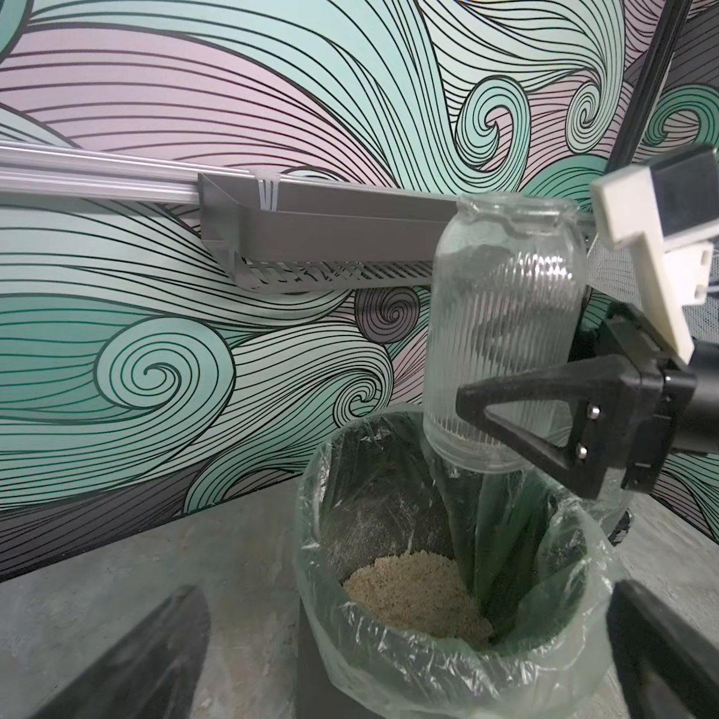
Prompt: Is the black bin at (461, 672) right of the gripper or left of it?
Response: Right.

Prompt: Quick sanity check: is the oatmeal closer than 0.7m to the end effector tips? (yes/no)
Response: yes

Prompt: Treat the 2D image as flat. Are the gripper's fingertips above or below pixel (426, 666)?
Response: In the 2D image, the gripper's fingertips are above pixel (426, 666).

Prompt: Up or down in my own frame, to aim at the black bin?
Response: The gripper should go down.

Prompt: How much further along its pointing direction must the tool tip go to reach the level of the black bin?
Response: 0.049m forward.

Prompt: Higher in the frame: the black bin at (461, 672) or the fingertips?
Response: In the frame, the fingertips appear higher than the black bin at (461, 672).

